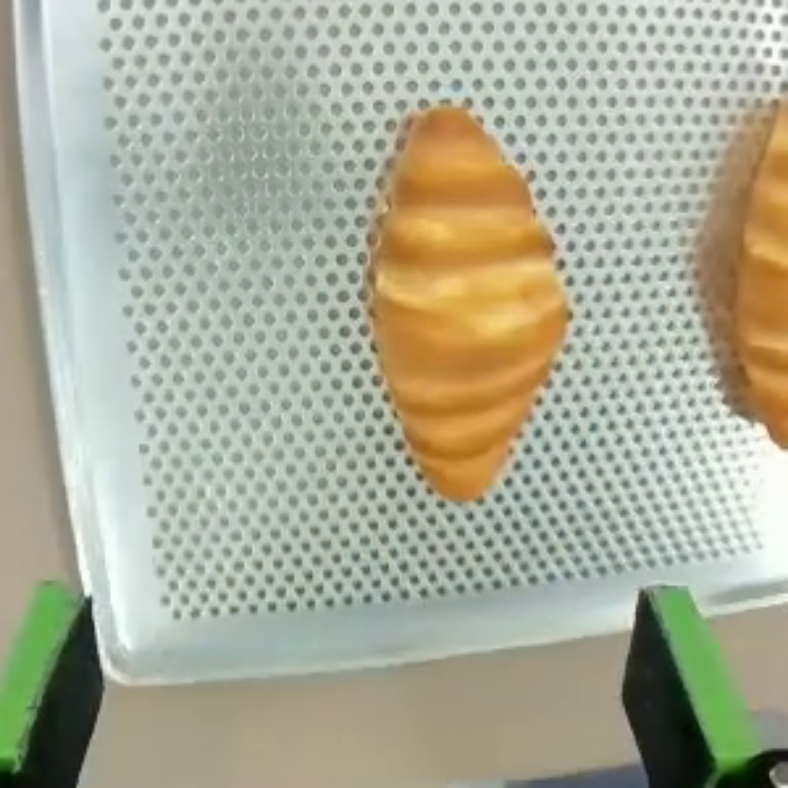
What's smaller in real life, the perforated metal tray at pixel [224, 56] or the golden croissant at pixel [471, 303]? the golden croissant
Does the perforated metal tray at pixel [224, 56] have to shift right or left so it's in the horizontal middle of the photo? right
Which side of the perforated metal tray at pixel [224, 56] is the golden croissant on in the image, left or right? right
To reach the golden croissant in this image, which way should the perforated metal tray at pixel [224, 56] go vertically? down
